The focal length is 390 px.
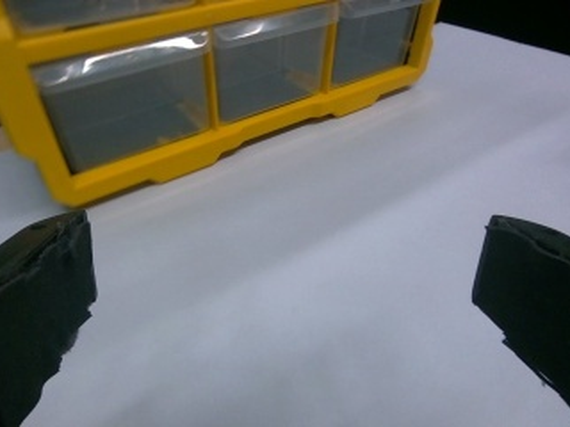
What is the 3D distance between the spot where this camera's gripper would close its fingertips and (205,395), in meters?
0.11

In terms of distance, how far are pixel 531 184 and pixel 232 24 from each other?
26.3 cm

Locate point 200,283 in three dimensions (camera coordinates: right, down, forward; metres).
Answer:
(-0.052, 0.043, 0.233)

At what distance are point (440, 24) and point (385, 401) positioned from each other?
1.961ft

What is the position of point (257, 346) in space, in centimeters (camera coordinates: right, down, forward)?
(-1.5, 7.1, 20.5)

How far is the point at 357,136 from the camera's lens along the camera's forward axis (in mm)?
367

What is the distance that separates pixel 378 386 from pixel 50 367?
164mm

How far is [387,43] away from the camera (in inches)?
15.41

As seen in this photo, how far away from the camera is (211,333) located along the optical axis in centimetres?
20.8

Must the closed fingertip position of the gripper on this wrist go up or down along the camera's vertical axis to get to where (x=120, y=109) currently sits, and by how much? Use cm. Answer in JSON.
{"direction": "up", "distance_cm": 8.0}

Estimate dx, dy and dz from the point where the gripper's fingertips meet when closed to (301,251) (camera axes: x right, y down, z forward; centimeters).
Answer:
(1.2, 1.8, 14.3)

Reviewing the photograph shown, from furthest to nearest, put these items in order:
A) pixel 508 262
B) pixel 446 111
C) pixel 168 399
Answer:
pixel 446 111, pixel 168 399, pixel 508 262

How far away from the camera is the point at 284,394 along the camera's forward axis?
18.8 centimetres

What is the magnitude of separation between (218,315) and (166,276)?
4.4cm

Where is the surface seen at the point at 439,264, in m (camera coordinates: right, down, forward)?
(0.097, 0.032, 0.255)

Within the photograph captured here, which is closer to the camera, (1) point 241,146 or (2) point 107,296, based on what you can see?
(2) point 107,296

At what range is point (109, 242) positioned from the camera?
0.25 meters

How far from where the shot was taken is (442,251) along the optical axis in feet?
0.87

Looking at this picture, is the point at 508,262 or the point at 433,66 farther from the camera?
the point at 433,66

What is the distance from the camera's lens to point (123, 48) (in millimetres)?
233

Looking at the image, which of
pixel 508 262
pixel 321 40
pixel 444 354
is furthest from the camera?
pixel 321 40

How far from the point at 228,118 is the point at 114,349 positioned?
20.1 cm

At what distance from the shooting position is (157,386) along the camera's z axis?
7.28 inches

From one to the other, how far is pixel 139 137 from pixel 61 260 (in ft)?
0.74

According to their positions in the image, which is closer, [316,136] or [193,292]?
[193,292]

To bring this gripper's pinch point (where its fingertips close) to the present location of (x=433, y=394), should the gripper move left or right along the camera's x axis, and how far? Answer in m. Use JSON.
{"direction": "right", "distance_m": 0.073}

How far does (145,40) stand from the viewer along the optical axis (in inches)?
9.37
